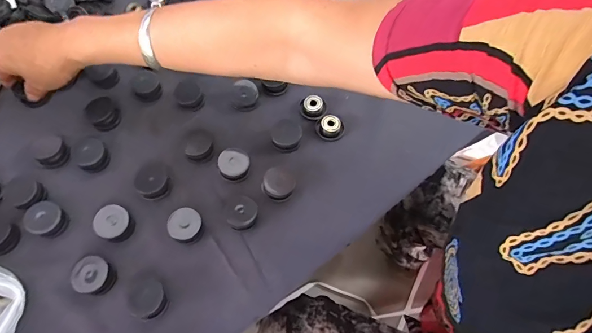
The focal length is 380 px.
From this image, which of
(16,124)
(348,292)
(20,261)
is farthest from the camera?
(348,292)

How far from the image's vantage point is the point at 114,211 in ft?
1.199

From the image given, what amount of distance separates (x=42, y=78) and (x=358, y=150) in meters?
0.339

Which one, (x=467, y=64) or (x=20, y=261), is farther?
(x=20, y=261)

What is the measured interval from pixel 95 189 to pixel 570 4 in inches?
16.37

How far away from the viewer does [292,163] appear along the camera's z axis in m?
0.415

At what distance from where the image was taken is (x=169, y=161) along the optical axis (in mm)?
409

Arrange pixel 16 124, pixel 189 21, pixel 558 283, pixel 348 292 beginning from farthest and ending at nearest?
pixel 348 292 → pixel 16 124 → pixel 189 21 → pixel 558 283

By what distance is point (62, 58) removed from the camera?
350 millimetres

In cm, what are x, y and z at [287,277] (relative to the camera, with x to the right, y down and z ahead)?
(-0.8, 10.9, 36.8)

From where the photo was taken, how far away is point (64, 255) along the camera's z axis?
14.23 inches

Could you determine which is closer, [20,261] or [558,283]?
[558,283]

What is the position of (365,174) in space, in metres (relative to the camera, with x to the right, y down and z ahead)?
(0.076, 0.009, 0.416)

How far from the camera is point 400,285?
0.846 meters

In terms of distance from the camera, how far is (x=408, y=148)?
42.5cm

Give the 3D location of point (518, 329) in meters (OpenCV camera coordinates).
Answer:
(0.139, 0.102, 0.240)

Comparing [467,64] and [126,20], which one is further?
[126,20]

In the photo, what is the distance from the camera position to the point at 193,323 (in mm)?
336

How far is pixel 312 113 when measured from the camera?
44.4 centimetres

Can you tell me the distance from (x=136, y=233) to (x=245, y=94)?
19.7 centimetres

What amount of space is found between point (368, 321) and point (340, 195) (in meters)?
0.153

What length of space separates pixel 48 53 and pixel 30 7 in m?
0.214

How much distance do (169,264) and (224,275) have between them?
0.178 ft
